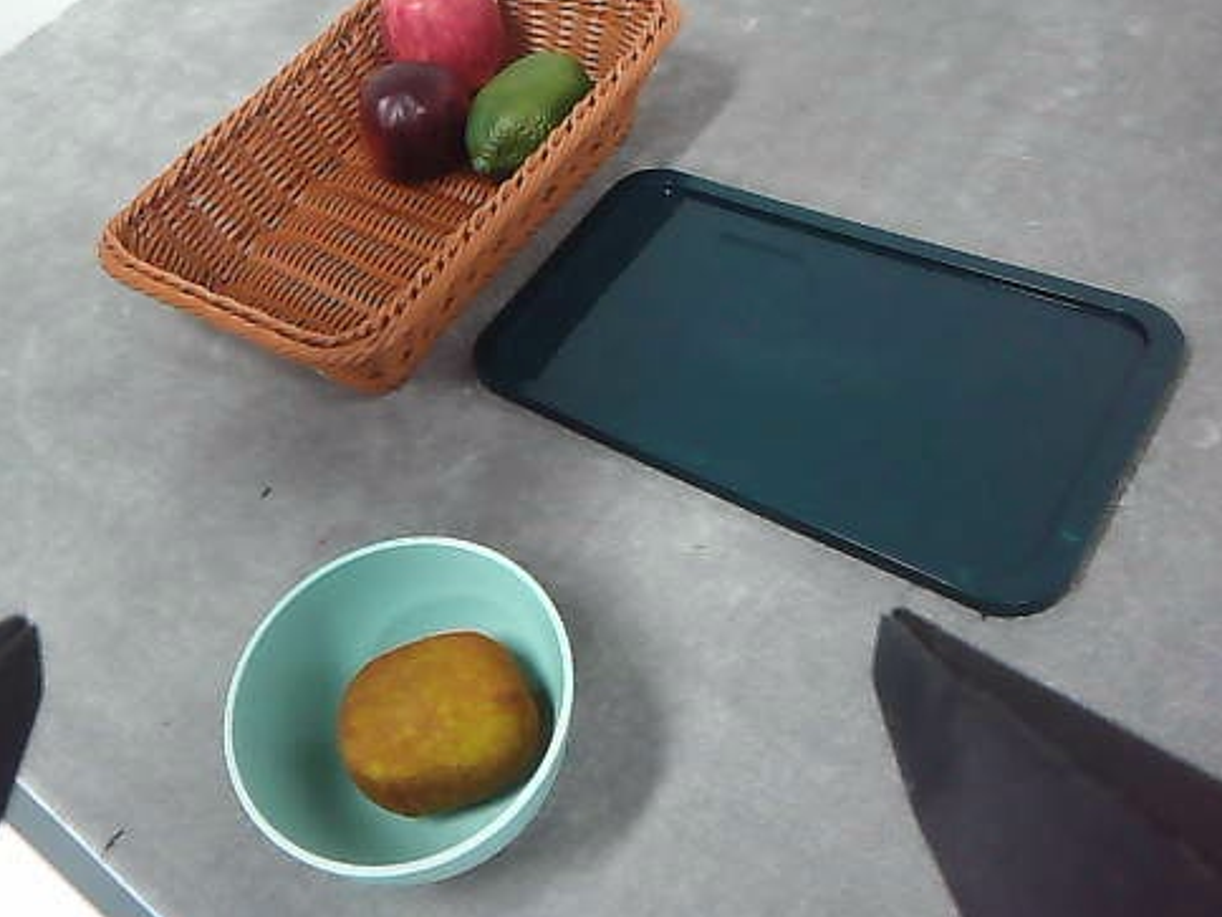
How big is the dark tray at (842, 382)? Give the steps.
Physical size ≈ 26.9 cm
Edges: (564, 239), (1124, 483)
Size in the image = √((1124 − 564)² + (483 − 239)²) = 611 px
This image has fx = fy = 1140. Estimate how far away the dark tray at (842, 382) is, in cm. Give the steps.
Depth = focal length × physical size ÷ size in the image = 1140 × 26.9 ÷ 611 = 50.2 cm
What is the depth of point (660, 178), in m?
0.59
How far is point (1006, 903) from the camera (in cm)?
9.9
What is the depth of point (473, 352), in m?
0.55
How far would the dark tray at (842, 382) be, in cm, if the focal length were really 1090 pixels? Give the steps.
Depth = focal length × physical size ÷ size in the image = 1090 × 26.9 ÷ 611 = 48.0 cm
